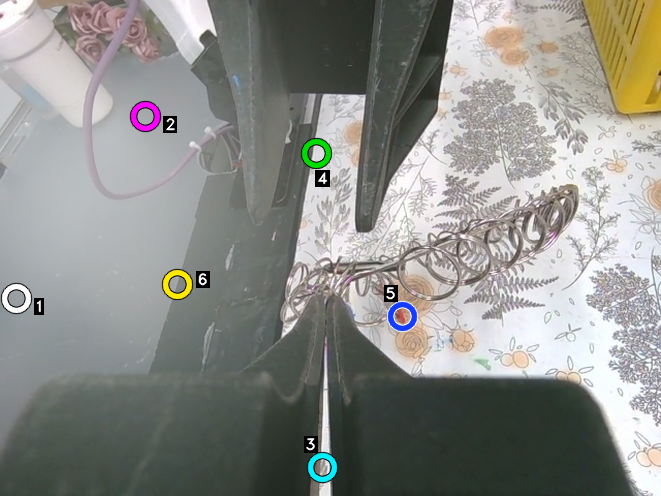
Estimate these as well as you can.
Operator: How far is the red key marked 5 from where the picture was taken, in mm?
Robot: 346 millimeters
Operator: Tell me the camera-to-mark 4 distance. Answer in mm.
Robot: 472 millimeters
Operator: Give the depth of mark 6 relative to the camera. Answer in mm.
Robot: 426 millimeters
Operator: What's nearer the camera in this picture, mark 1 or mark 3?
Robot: Mark 3
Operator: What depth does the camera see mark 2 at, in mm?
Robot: 609 millimeters
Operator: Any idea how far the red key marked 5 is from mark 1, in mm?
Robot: 456 millimeters
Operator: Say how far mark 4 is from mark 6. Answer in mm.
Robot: 213 millimeters
